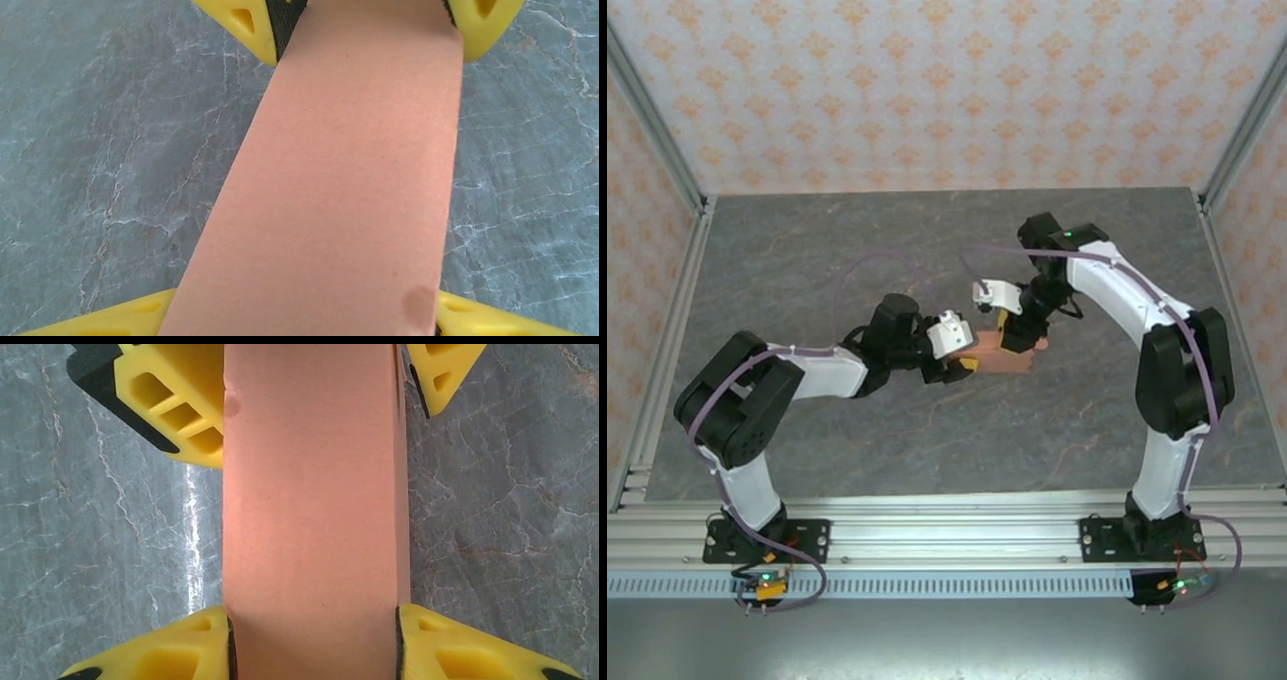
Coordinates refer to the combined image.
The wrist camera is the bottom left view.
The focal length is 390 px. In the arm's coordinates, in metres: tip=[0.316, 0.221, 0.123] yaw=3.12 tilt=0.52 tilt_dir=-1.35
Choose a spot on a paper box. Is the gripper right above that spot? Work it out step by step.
Paper box: pixel (309, 474)
Spot straight below the gripper: (320, 627)
Error right in the picture ≈ -0.002 m
Error up in the picture ≈ 0.037 m
Picture right, in the arm's axes = (cos(yaw), sin(yaw)) = (cos(3.12), sin(3.12)) = (-1.000, 0.022)
Picture up, in the arm's axes = (-sin(yaw), cos(yaw)) = (-0.022, -1.000)
Move = error right * picture right + error up * picture up = -0.002 * (-1.000, 0.022) + 0.037 * (-0.022, -1.000) = (0.001, -0.037) m
New position = tip + move = (0.316, 0.221) + (0.001, -0.037) = (0.317, 0.184) m
Distance to move = sqrt(0.001^2 + (-0.037)^2) = 0.037 m
Lined up (within 0.02 m)? 0.037 >= 0.02, so no
